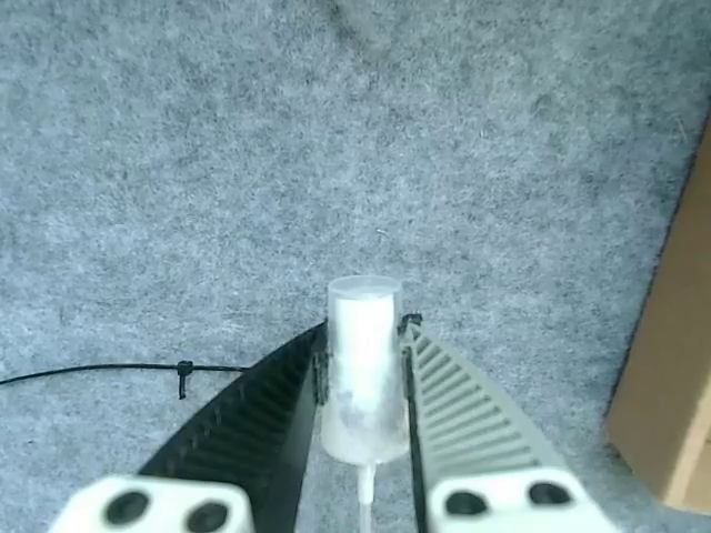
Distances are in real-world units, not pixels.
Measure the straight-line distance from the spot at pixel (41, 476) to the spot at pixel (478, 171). 0.207m.
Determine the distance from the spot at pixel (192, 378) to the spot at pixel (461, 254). 0.107m.
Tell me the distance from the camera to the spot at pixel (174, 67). 0.156m.
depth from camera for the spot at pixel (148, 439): 0.195m.
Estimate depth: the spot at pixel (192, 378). 0.186m.
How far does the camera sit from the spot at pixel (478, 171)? 0.159m.
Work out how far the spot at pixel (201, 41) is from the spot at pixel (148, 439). 0.145m.
